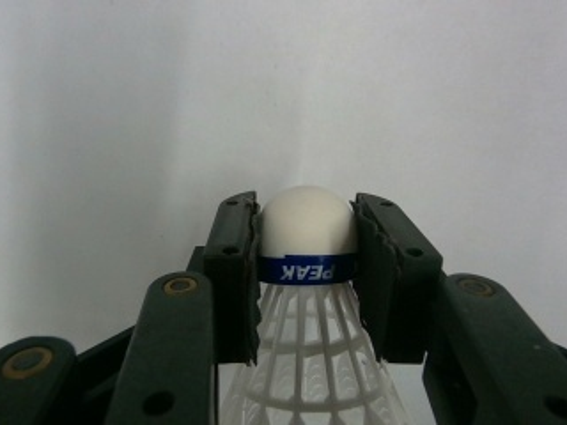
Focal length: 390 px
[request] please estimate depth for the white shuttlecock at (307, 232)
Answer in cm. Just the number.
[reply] 7.9
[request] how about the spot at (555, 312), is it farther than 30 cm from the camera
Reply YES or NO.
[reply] NO
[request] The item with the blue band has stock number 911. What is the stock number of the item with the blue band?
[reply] Its stock number is 911.
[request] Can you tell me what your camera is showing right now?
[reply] A white shuttlecock is held between two dark gripper fingers in front of a plain, pale surface.
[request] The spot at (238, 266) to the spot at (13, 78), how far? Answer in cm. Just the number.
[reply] 12.7
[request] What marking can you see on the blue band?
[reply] The word PEAK, upside down
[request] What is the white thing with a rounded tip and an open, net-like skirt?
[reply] It is a badminton shuttlecock.
